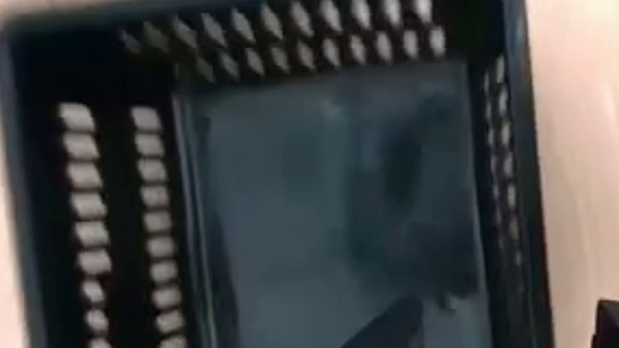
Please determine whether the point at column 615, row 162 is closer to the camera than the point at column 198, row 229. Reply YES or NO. YES
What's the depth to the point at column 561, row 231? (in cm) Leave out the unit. 18.4
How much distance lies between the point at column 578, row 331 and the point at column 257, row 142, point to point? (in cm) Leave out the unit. 10.4
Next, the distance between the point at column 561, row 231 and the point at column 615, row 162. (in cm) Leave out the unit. 2.4
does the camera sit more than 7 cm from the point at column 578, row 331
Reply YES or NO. YES
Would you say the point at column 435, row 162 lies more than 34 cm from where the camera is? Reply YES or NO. NO
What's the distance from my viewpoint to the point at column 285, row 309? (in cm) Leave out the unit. 20.5
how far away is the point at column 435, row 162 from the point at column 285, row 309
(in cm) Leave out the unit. 6.0
